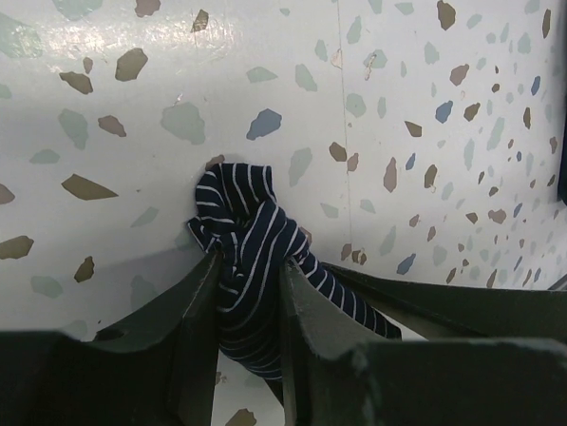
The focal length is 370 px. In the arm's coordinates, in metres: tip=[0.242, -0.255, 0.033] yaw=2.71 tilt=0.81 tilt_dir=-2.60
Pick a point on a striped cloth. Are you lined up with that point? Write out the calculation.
Striped cloth: pixel (240, 222)
Where the gripper would land if lowered vertically: (250, 262)
Error right in the image ~ 0.002 m
Error up in the image ~ 0.013 m
Image right, in the arm's axes = (cos(yaw), sin(yaw)) = (cos(2.71), sin(2.71)) = (-0.908, 0.418)
Image up, in the arm's axes = (-sin(yaw), cos(yaw)) = (-0.418, -0.908)
Move = error right * image right + error up * image up = 0.002 * (-0.908, 0.418) + 0.013 * (-0.418, -0.908) = (-0.007, -0.011) m
Goal = tip + move = (0.242, -0.255) + (-0.007, -0.011) = (0.235, -0.266) m
Distance to move = sqrt((-0.007)**2 + (-0.011)**2) = 0.013 m
Lined up (within 0.02 m)? 0.013 < 0.02, so yes
